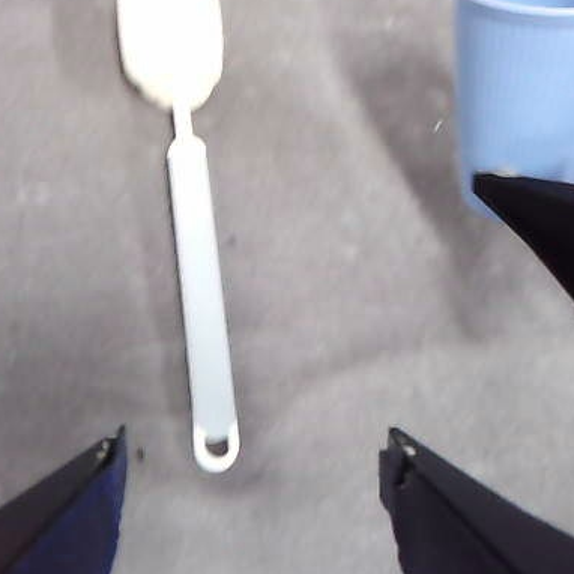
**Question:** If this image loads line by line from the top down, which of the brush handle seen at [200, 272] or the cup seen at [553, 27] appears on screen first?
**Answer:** the cup

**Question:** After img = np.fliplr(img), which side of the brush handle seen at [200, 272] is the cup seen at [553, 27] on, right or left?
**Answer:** left

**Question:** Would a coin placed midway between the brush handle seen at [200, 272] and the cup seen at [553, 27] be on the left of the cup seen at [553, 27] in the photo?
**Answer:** yes

